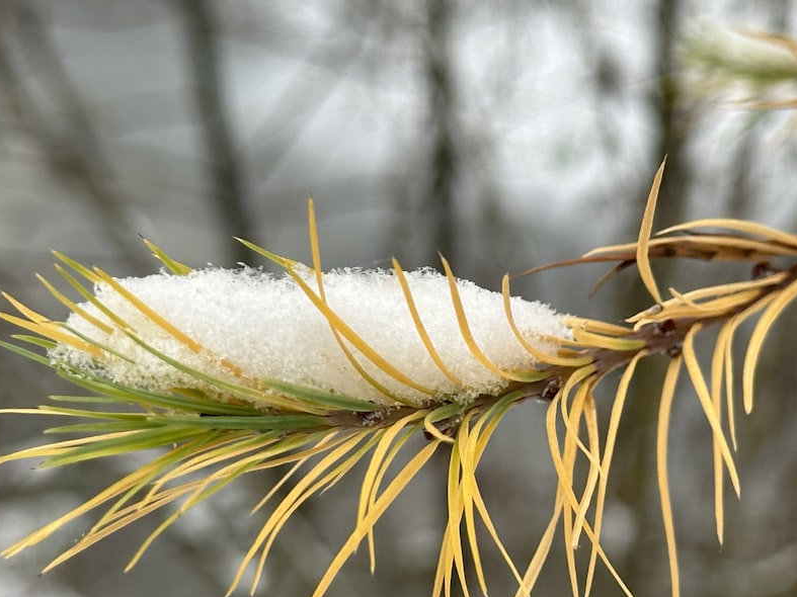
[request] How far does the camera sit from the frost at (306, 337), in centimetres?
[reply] about 9.7 cm
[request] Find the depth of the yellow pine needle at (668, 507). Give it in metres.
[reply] about 0.099 m
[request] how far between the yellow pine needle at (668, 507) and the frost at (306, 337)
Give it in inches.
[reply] about 1.6 in
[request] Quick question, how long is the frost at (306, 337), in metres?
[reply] about 0.053 m
